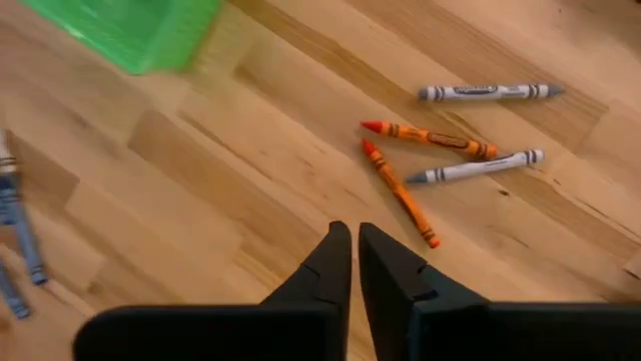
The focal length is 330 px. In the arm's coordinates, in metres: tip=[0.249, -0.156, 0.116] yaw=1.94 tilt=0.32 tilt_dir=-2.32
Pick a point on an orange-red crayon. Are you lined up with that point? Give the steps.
Orange-red crayon: at (375, 155)
Going straight down, the gripper lands at: (366, 192)
Gap right in the picture ≈ 0.006 m
Gap up in the picture ≈ 0.027 m
Picture right, in the arm's axes = (cos(yaw), sin(yaw)) = (cos(1.94), sin(1.94)) = (-0.361, 0.933)
Picture up, in the arm's axes = (-sin(yaw), cos(yaw)) = (-0.933, -0.361)
Move = gap right · picture right + gap up · picture up = 0.006 · (-0.361, 0.933) + 0.027 · (-0.933, -0.361) = (-0.027, -0.004) m
Goal = tip + move = (0.249, -0.156) + (-0.027, -0.004) = (0.222, -0.160) m
Distance to move = √((-0.027)² + (-0.004)²) = 0.027 m
Lined up (within 0.02 m)? 0.027 ≥ 0.02, so no
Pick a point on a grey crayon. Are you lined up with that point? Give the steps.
Grey crayon: at (526, 90)
Going straight down, the gripper lands at: (366, 192)
Gap right in the picture ≈ 0.106 m
Gap up in the picture ≈ 0.072 m
Picture right, in the arm's axes = (cos(yaw), sin(yaw)) = (cos(1.94), sin(1.94)) = (-0.361, 0.933)
Picture up, in the arm's axes = (-sin(yaw), cos(yaw)) = (-0.933, -0.361)
Move = gap right · picture right + gap up · picture up = 0.106 · (-0.361, 0.933) + 0.072 · (-0.933, -0.361) = (-0.105, 0.073) m
Goal = tip + move = (0.249, -0.156) + (-0.105, 0.073) = (0.144, -0.083) m
Distance to move = √((-0.105)² + 0.073²) = 0.128 m
Lined up (within 0.02 m)? 0.128 ≥ 0.02, so no
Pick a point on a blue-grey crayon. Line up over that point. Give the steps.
Blue-grey crayon: at (10, 199)
Going straight down, the gripper lands at: (366, 192)
Gap right in the picture ≈ -0.288 m
Gap up in the picture ≈ -0.009 m
Picture right, in the arm's axes = (cos(yaw), sin(yaw)) = (cos(1.94), sin(1.94)) = (-0.361, 0.933)
Picture up, in the arm's axes = (-sin(yaw), cos(yaw)) = (-0.933, -0.361)
Move = gap right · picture right + gap up · picture up = -0.288 · (-0.361, 0.933) + (-0.009) · (-0.933, -0.361) = (0.112, -0.265) m
Goal = tip + move = (0.249, -0.156) + (0.112, -0.265) = (0.361, -0.421) m
Distance to move = √(0.112² + (-0.265)²) = 0.288 m
Lined up before moving (within 0.02 m)? 0.288 ≥ 0.02, so no
